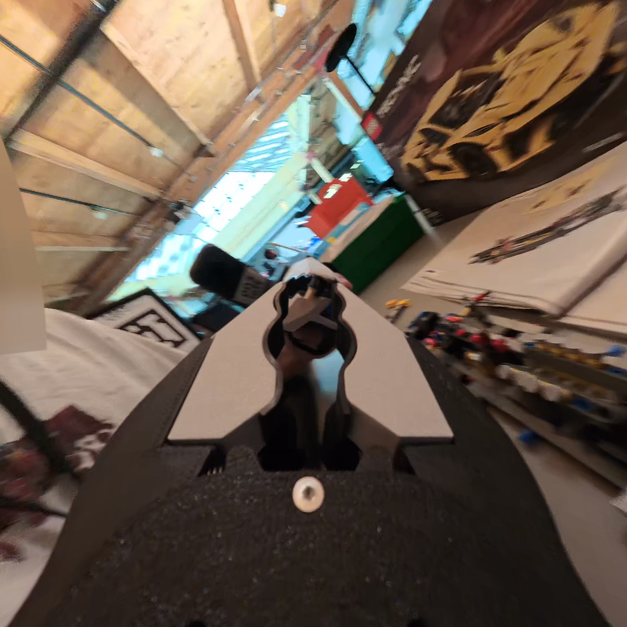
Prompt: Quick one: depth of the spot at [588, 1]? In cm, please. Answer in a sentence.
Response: The z-distance from the camera to the spot at [588, 1] is 22.5cm.

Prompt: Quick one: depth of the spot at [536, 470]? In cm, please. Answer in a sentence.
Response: The z-distance from the camera to the spot at [536, 470] is 13.5cm.

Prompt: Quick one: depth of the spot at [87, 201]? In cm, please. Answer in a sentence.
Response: The z-distance from the camera to the spot at [87, 201] is 376.2cm.

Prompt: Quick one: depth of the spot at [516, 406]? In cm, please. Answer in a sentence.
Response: The z-distance from the camera to the spot at [516, 406] is 15.9cm.

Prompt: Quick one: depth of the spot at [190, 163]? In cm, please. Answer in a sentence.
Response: The z-distance from the camera to the spot at [190, 163] is 478.7cm.

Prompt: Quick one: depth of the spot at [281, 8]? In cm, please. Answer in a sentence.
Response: The z-distance from the camera to the spot at [281, 8] is 344.5cm.

